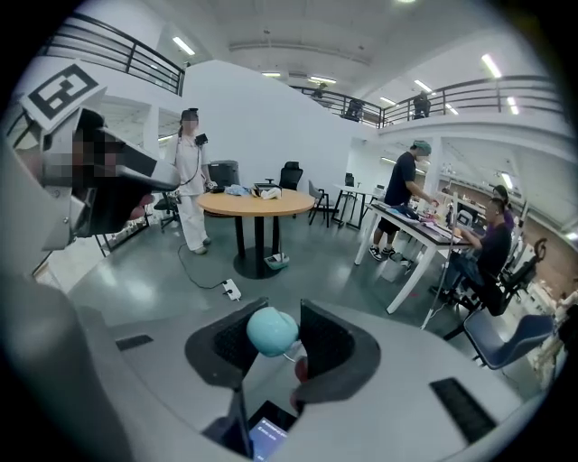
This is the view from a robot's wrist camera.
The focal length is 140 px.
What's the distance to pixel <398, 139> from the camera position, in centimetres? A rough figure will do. I'd estimate 255 cm.
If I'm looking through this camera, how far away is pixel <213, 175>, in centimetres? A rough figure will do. I'd estimate 195 cm.
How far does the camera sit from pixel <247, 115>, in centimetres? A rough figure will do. Roughly 196 cm from the viewpoint.
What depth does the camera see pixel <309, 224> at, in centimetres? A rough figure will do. It's roughly 241 cm from the lens.
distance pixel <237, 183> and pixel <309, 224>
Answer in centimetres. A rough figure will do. 142 cm or so.
